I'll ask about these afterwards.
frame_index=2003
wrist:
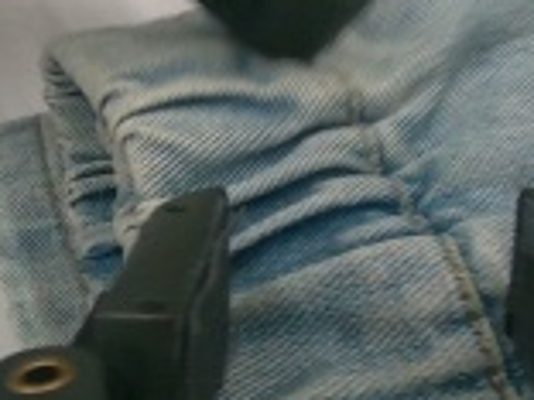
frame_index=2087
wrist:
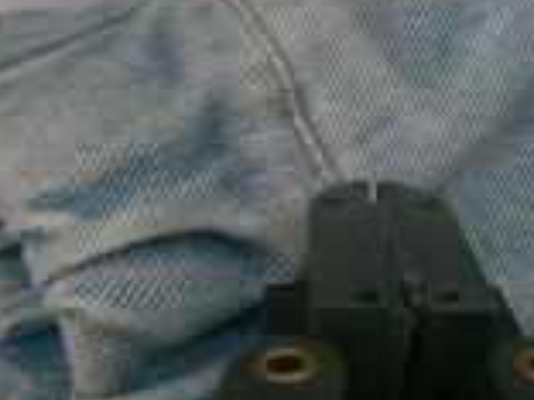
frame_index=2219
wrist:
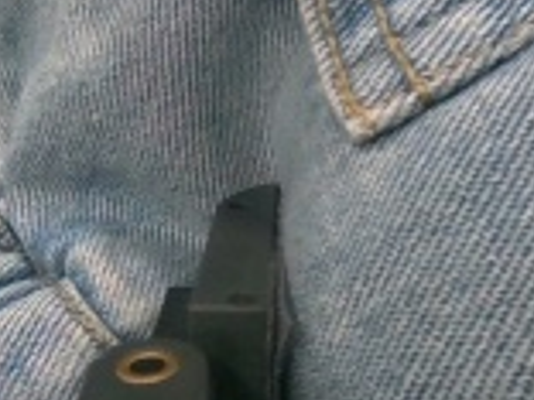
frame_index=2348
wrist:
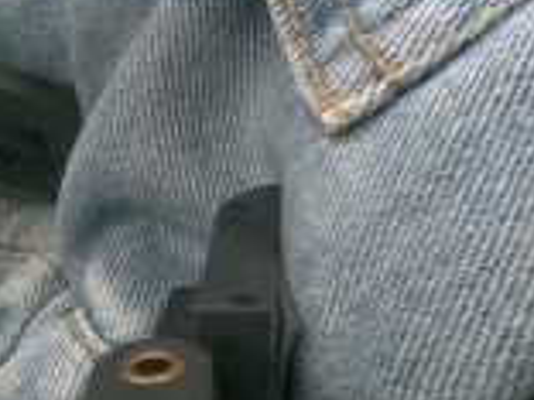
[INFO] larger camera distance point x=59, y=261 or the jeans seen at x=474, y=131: point x=59, y=261
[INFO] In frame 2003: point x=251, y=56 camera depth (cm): 15.4
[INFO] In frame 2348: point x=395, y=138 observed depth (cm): 7.1
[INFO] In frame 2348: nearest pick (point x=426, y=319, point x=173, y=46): point x=426, y=319
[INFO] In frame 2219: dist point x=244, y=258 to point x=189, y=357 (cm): 1.5
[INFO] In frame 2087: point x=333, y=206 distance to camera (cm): 9.7
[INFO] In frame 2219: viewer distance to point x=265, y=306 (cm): 7.4
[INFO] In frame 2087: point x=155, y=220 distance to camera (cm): 10.2
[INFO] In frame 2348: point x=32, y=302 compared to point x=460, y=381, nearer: point x=460, y=381
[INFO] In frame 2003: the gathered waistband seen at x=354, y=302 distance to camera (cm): 10.9
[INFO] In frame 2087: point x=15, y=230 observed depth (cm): 10.5
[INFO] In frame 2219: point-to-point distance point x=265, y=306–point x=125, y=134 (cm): 3.4
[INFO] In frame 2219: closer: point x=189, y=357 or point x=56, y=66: point x=189, y=357
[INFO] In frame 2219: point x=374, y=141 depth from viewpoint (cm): 7.4
